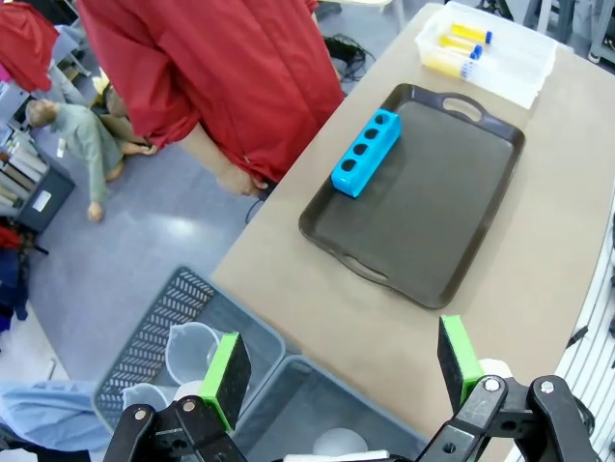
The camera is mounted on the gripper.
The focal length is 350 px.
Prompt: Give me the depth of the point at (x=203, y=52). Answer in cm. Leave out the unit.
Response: 54

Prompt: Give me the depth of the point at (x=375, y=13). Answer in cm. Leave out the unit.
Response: 222

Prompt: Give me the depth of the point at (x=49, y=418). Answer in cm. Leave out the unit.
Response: 93

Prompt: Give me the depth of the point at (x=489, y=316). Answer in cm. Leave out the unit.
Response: 49

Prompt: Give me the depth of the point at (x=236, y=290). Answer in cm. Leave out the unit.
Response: 61

